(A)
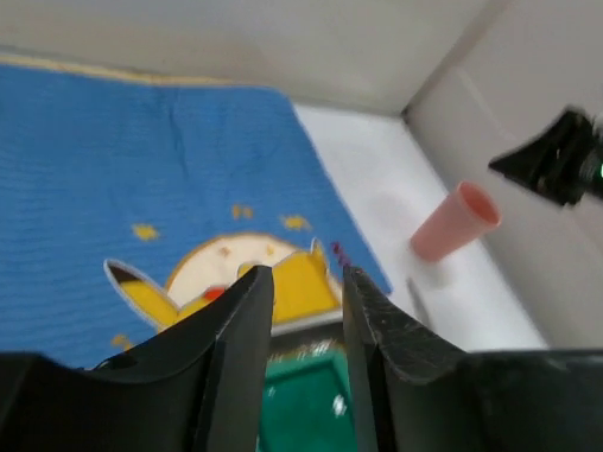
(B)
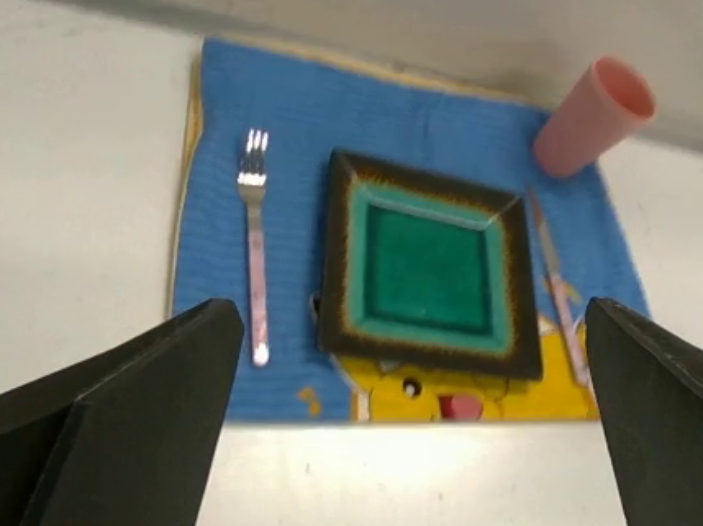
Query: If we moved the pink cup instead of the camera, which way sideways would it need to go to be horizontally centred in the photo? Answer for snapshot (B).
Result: Left.
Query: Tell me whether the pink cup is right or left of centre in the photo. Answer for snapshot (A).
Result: Right.
